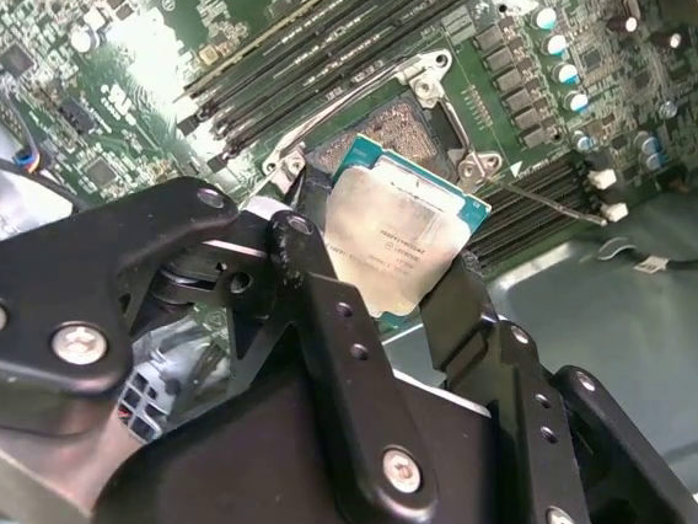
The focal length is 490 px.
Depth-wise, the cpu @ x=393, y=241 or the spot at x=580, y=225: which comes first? cpu @ x=393, y=241
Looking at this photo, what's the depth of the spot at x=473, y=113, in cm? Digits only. 23
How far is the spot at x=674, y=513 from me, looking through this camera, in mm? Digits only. 87
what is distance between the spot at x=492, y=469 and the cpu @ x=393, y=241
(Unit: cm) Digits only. 8
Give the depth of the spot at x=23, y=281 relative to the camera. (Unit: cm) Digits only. 7
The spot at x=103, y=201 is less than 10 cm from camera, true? no
